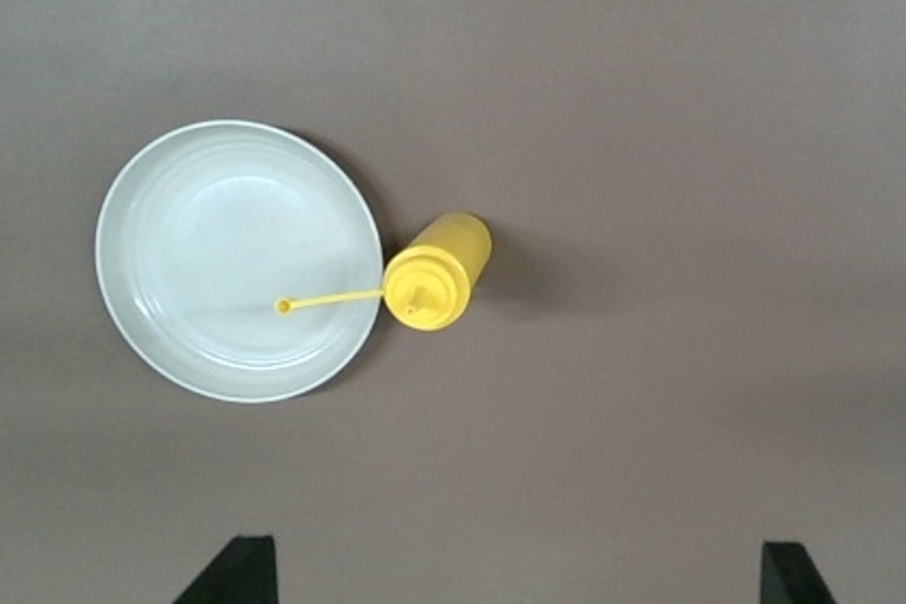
Own-frame vertical gripper shift toward the yellow bottle:
up
the yellow bottle approach depth from the jaw tips:
0.279 m
the yellow bottle offset left or right of the gripper:
0.066 m to the left
